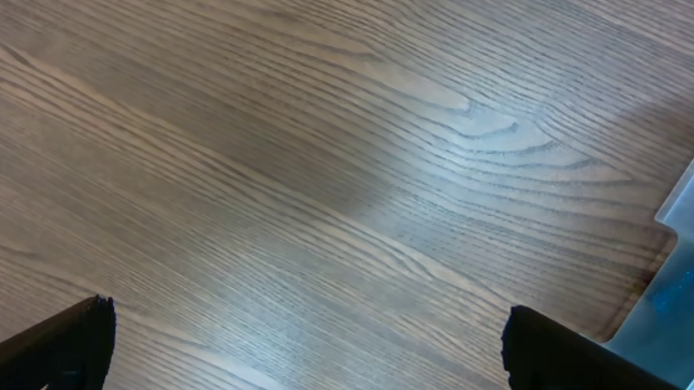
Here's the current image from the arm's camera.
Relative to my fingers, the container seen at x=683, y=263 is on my right.
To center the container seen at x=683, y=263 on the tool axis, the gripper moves 11.0 inches right and 4.5 inches down.
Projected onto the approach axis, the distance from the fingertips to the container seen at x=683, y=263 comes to 6.6 inches.
